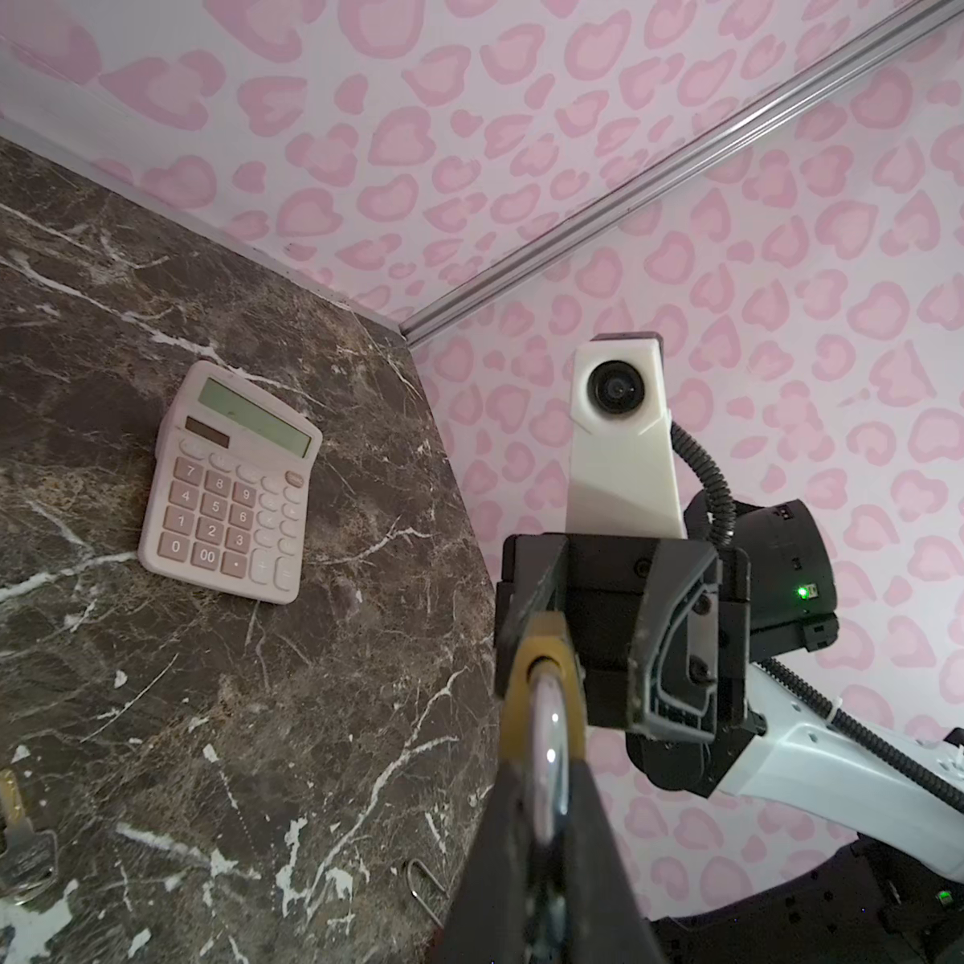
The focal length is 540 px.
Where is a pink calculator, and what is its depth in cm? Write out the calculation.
Pixel: (225, 516)
Edge pixels: (215, 588), (251, 383)
Span in pixels = √((251 − 215)² + (588 − 383)²) = 208 px
Real span ≈ 14.7 cm
Depth = focal length × real span / span in pixels = 540 × 14.7 / 208 = 38.2 cm
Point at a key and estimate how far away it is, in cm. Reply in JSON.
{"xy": [22, 868], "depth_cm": 23.6}
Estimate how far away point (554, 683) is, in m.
0.104
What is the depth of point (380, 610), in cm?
53.2
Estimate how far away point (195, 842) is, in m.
0.305
